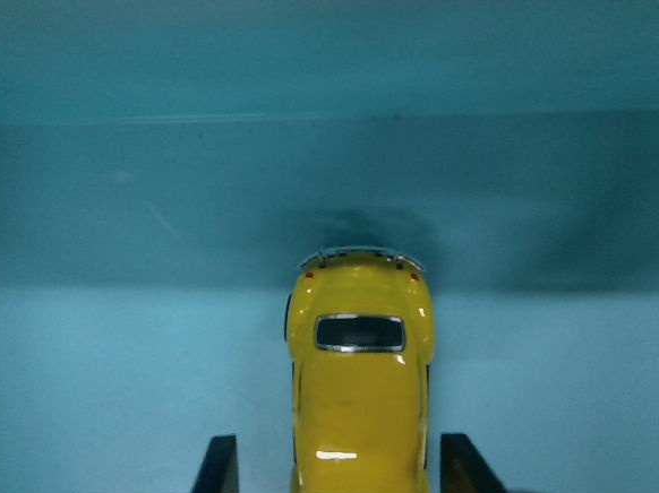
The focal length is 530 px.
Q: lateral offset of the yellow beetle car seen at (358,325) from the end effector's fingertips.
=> Right 0.5 centimetres.
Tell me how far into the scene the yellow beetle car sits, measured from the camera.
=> 15.3 centimetres.
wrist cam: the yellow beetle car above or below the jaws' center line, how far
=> Up 4.3 centimetres.
